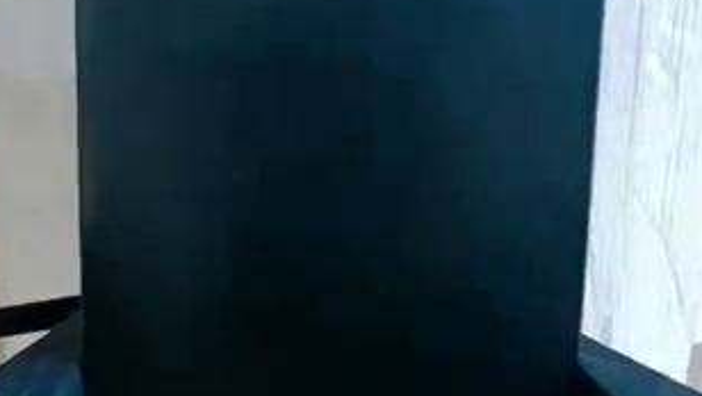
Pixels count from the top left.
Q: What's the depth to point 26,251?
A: Its depth is about 169 millimeters.
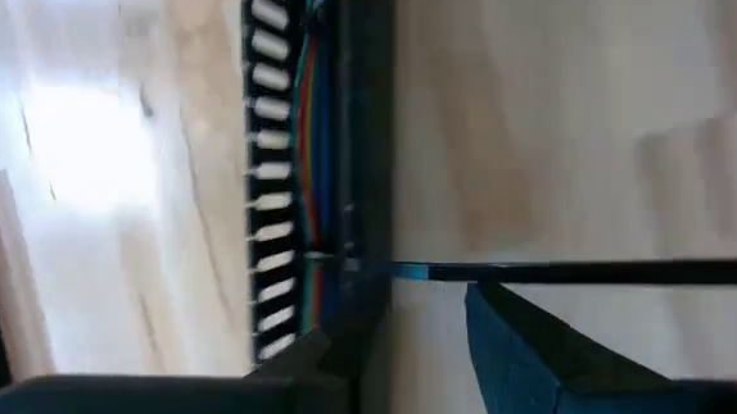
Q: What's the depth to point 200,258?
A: Its depth is about 253 millimeters.
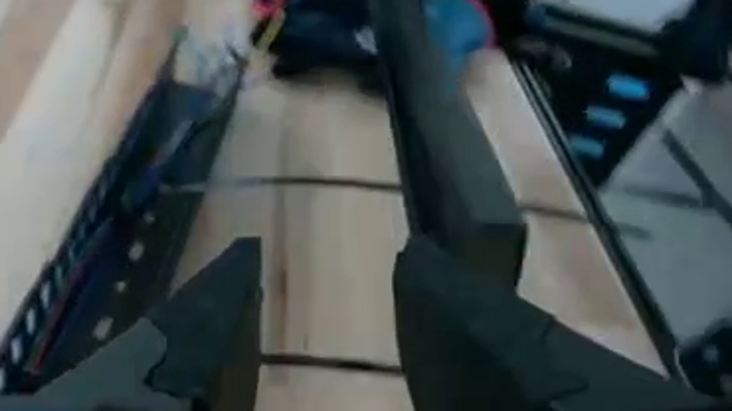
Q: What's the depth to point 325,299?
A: Its depth is about 358 millimeters.
